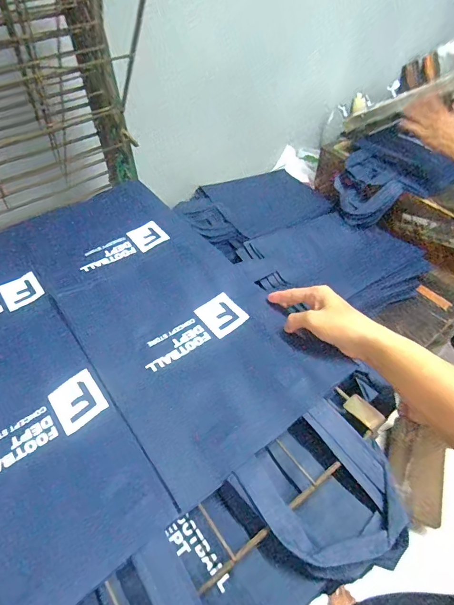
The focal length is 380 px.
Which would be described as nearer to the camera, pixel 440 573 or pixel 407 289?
pixel 407 289

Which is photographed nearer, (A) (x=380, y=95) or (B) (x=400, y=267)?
(B) (x=400, y=267)

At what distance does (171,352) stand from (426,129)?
0.837 metres

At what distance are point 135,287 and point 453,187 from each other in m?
0.839

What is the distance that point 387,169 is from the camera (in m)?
1.049

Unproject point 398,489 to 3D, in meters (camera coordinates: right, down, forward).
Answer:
(0.594, 0.647, 1.312)

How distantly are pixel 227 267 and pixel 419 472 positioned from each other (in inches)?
44.61

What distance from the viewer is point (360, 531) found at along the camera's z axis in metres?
0.360

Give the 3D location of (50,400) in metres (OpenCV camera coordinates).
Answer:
(-0.204, 0.113, 0.438)

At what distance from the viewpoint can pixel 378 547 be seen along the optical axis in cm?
34.7

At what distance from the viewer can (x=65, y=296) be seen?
1.748 feet

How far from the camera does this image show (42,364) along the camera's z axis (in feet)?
1.542

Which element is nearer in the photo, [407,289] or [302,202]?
[407,289]

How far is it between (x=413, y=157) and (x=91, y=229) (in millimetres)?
826

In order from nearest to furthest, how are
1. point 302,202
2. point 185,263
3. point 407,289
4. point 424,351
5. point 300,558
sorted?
point 300,558 → point 424,351 → point 185,263 → point 407,289 → point 302,202

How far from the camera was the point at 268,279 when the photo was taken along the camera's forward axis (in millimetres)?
892

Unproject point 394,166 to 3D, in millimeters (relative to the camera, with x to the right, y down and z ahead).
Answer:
(457, -372, 1034)

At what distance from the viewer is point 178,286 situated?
0.566 meters

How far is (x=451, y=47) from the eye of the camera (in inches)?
34.52

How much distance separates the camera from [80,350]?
1.551 feet

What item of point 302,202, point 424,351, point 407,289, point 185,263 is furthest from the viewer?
point 302,202

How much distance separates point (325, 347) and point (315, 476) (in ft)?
0.479

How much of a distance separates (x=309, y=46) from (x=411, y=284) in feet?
2.795
